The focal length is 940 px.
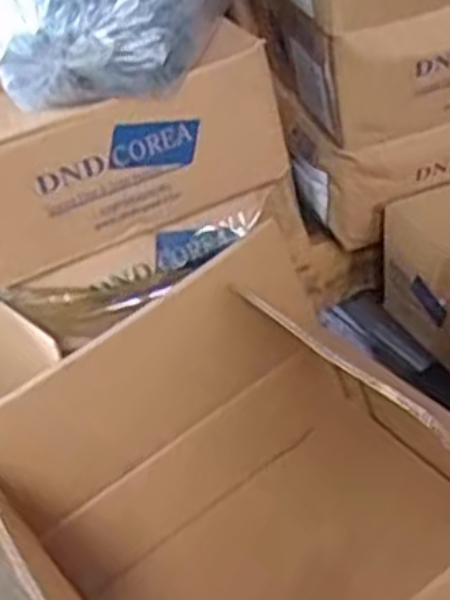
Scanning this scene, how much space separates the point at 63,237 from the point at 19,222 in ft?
0.142

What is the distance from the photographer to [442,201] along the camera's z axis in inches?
40.91

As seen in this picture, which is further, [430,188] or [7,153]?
[430,188]

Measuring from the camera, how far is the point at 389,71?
36.71 inches

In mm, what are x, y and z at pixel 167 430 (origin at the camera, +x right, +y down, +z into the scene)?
(-51, 115, 857)

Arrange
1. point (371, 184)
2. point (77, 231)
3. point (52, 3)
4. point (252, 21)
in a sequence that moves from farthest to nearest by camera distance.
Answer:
1. point (252, 21)
2. point (371, 184)
3. point (77, 231)
4. point (52, 3)

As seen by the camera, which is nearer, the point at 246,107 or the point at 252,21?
the point at 246,107

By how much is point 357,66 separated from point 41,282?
374 millimetres

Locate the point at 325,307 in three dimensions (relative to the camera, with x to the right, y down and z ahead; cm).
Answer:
(12.5, 0.9, 116.8)

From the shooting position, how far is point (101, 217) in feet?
2.903

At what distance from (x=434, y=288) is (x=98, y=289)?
335 mm

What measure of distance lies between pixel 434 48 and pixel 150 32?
31.9cm

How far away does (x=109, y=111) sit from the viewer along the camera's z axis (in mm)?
828

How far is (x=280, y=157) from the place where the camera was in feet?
3.069

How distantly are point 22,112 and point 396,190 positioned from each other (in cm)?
41.5

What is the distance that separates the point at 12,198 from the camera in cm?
83.7

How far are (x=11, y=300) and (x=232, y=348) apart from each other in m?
0.234

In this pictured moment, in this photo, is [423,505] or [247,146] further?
[247,146]

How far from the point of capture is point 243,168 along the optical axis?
0.926 metres

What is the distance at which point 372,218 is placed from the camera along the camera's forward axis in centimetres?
104.9

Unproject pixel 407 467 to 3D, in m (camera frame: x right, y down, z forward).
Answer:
(0.160, 0.146, 0.825)

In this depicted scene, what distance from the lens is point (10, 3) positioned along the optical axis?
814mm

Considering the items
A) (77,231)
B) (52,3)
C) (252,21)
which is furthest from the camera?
(252,21)
